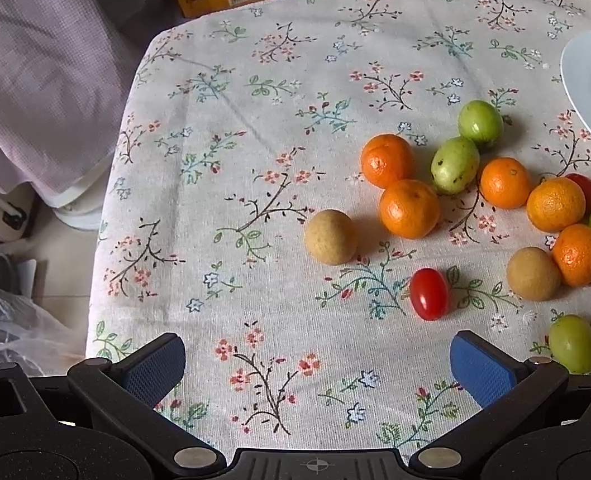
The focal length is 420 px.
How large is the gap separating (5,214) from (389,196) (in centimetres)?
77.3

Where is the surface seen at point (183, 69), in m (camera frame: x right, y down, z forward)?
(-0.100, -0.149, 0.336)

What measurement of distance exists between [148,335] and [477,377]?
0.567 ft

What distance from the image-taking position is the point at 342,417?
18.4 cm

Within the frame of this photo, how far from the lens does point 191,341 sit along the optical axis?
21.4cm

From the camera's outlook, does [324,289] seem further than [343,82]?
No

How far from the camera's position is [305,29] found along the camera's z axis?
13.15 inches

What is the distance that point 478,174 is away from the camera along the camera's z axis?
0.767ft

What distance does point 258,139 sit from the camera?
279 millimetres

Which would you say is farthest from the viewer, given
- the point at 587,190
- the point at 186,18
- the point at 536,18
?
the point at 186,18

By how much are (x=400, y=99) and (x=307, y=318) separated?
16.7 centimetres

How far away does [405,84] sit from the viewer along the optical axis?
280 millimetres

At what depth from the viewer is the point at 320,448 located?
17.8 cm

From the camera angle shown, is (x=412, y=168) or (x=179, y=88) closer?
(x=412, y=168)

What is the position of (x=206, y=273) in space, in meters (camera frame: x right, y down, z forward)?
(-0.051, 0.019, 0.236)

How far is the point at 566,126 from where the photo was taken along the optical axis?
0.240m

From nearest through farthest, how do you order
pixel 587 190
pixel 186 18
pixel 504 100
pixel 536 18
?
pixel 587 190, pixel 504 100, pixel 536 18, pixel 186 18

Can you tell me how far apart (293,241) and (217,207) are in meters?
0.057

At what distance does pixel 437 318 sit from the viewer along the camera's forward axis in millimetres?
192

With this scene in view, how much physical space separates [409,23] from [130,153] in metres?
0.254

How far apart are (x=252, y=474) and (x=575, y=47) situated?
368 mm

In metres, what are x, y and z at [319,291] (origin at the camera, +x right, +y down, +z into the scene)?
(0.013, 0.027, 0.216)

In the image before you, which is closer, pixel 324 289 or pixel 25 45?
pixel 324 289
